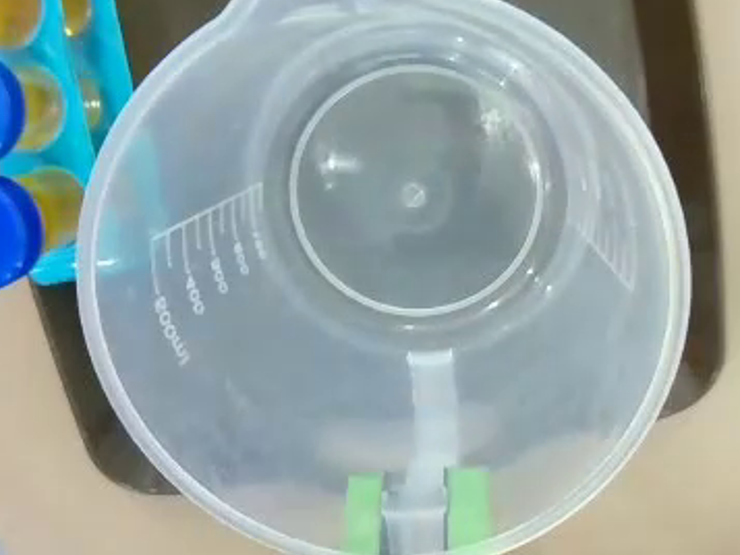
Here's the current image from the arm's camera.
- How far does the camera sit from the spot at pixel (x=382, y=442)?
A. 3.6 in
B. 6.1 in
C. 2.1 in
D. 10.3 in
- B
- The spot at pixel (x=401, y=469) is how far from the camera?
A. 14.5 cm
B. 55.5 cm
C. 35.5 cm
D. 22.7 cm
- A
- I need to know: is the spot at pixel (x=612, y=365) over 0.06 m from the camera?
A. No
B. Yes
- B
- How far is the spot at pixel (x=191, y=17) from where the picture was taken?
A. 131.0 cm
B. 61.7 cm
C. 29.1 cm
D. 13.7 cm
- C
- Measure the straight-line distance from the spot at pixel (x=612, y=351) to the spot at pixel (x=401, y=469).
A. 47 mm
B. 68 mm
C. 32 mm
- A
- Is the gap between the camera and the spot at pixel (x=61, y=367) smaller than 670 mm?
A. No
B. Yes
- B
